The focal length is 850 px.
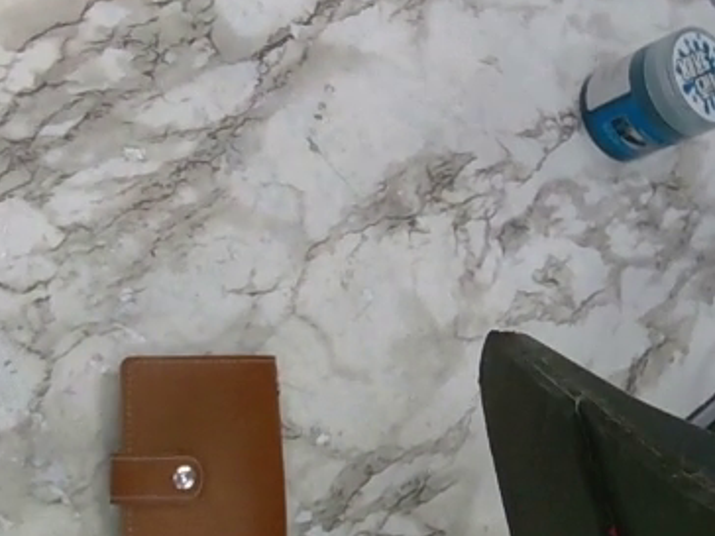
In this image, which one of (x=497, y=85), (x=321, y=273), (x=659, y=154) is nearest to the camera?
(x=321, y=273)

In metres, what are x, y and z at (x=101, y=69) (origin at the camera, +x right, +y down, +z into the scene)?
(-0.123, -0.095, 0.396)

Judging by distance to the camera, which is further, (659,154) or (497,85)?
(659,154)

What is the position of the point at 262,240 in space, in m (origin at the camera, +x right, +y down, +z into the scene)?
(-0.049, -0.014, 0.425)

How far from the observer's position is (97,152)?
38.7 centimetres

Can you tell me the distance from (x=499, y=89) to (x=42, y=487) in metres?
0.35

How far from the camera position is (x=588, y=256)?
0.55m

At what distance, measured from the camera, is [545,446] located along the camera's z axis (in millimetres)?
120

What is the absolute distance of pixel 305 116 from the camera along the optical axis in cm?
45.3

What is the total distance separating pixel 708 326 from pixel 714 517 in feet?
1.81

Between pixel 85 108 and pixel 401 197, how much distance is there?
0.18 m

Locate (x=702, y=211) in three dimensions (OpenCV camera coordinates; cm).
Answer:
(23.8, -4.0, 61.5)

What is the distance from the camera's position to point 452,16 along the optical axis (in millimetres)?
526

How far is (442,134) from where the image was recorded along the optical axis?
503 mm

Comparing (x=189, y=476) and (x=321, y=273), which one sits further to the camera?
(x=321, y=273)

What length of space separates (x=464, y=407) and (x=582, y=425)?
370 mm

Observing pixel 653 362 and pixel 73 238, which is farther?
pixel 653 362

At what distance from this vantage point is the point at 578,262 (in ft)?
1.77

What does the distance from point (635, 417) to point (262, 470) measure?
29.8cm

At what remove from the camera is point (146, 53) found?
16.16 inches

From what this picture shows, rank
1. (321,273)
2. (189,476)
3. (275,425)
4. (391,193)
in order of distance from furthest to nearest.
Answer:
(391,193) → (321,273) → (275,425) → (189,476)

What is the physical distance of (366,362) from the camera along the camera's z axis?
1.455 feet

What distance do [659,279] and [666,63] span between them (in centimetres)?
14.1
